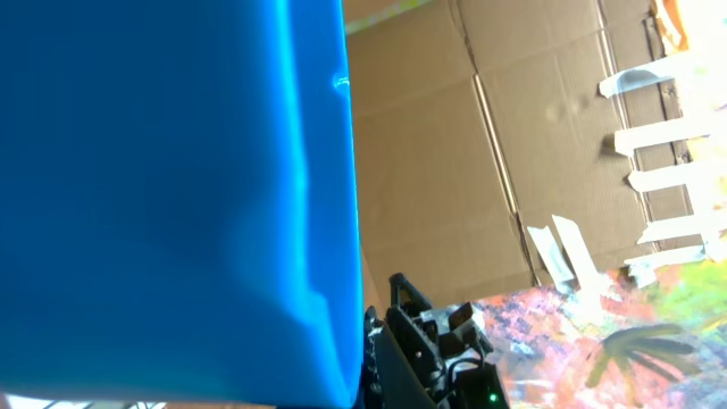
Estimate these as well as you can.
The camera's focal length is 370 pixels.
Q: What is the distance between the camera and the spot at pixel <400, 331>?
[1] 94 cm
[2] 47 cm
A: [2]
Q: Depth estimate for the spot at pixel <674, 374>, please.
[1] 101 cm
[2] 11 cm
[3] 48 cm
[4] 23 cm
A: [1]
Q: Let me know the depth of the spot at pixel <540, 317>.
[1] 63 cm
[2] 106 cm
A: [2]
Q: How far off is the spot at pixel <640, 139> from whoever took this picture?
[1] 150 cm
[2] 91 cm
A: [2]
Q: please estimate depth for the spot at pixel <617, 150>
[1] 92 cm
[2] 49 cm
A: [1]
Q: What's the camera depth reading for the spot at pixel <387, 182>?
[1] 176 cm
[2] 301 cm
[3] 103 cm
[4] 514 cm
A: [3]
